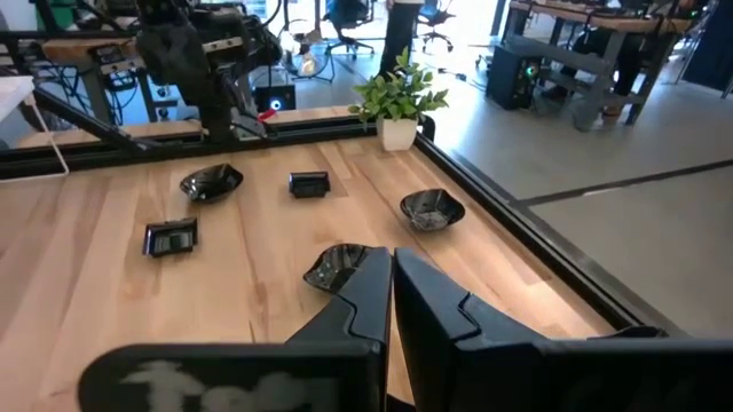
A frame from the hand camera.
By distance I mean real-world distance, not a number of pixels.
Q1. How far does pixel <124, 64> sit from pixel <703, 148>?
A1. around 3.90 meters

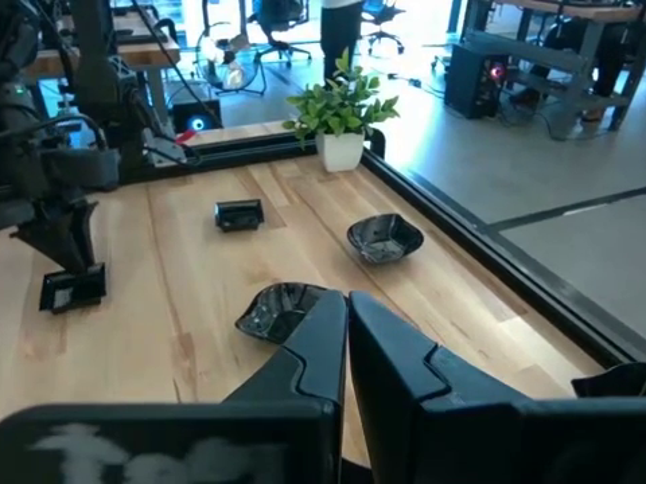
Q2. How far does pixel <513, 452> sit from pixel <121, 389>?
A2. around 0.39 meters

